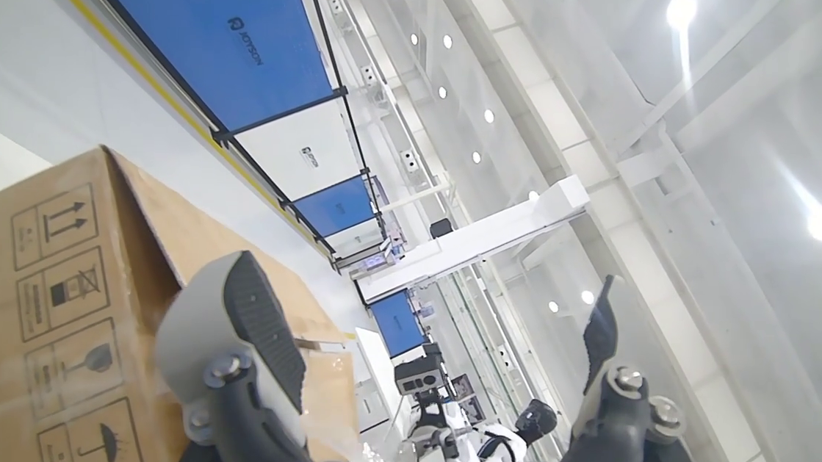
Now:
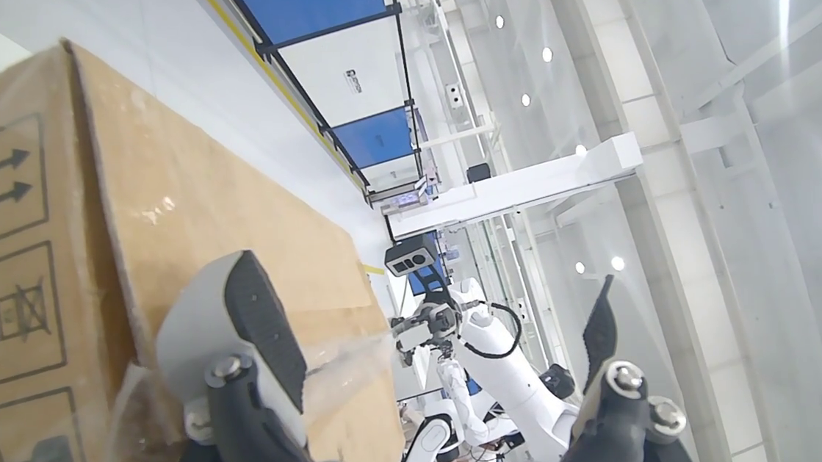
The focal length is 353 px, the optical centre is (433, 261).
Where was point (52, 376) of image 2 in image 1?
[101, 313]
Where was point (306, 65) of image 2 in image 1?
[263, 147]
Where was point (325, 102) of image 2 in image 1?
[283, 179]
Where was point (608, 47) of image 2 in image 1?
[540, 104]
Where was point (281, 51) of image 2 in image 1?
[238, 136]
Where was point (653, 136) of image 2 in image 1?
[594, 176]
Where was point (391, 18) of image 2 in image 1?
[339, 99]
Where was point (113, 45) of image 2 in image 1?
[80, 144]
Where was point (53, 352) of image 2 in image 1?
[102, 300]
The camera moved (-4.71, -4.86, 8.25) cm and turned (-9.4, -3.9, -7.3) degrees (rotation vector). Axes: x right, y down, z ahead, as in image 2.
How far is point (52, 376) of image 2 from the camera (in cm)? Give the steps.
Same point in image 1: (101, 313)
Lens distortion: too large to triangulate
Estimated depth ≈ 8.0 cm
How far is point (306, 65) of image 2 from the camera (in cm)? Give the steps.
Same point in image 1: (263, 147)
Lens distortion: small
Corrected for the turn = (263, 147) rotated by (9.4, 3.9, 7.3) degrees = (300, 63)
Parallax in x = 300 - 306 = -6 px, too small to triangulate
Estimated depth ≈ 281.4 cm
